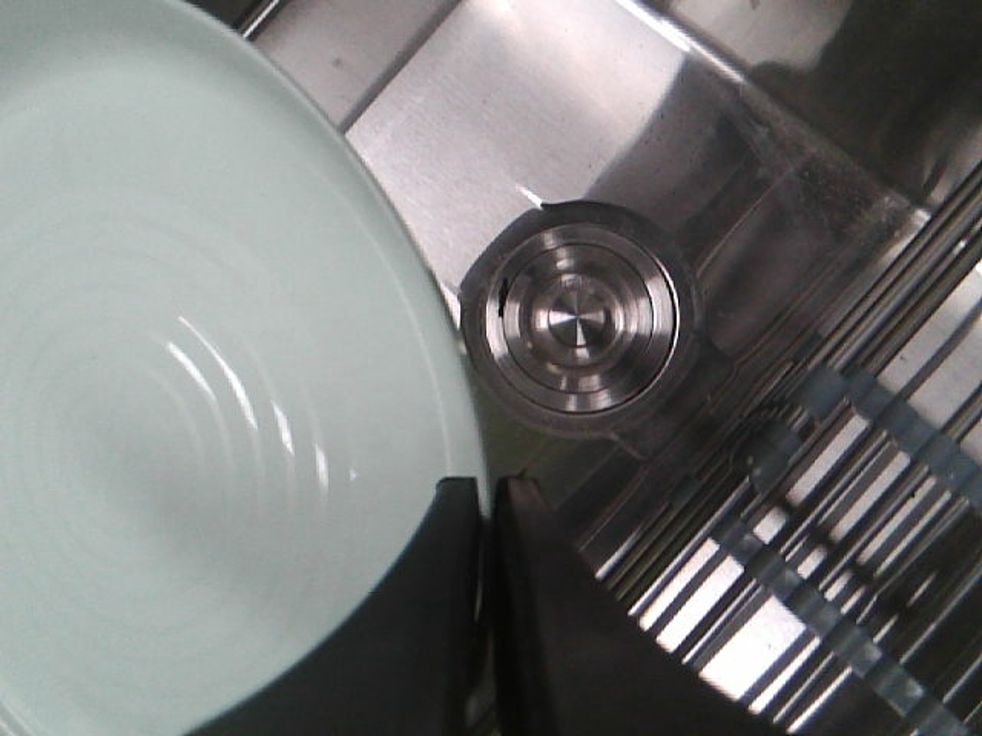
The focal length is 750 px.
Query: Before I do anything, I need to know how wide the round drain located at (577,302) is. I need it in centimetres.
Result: 13.0cm
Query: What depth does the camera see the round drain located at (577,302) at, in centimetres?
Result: 43.7cm
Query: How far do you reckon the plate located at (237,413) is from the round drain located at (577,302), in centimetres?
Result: 30.7cm
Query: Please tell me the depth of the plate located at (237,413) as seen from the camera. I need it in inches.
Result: 5.9in
